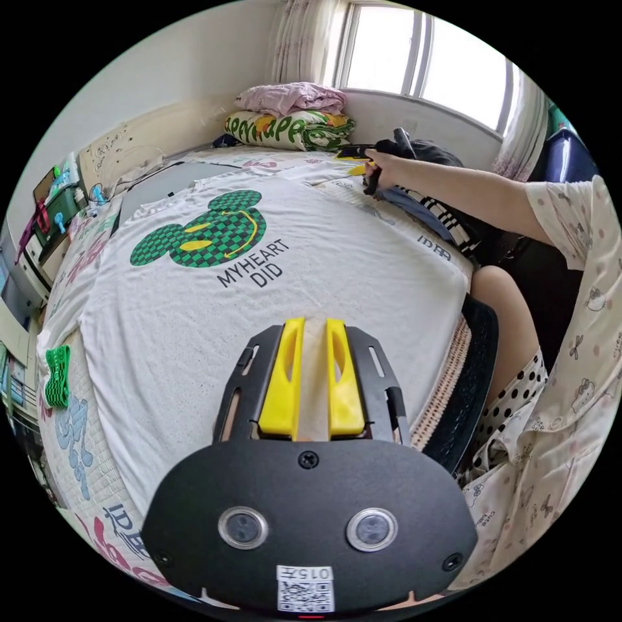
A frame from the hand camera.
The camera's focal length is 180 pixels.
From where the camera sits, does the spot at 308,425 lie nearer than the spot at 398,313? Reply YES or NO. -> YES
Okay, the spot at 212,404 versus the spot at 192,234: which one's closer to the camera? -> the spot at 212,404
distance camera the spot at 466,258
Use cm. -> about 48.4 cm
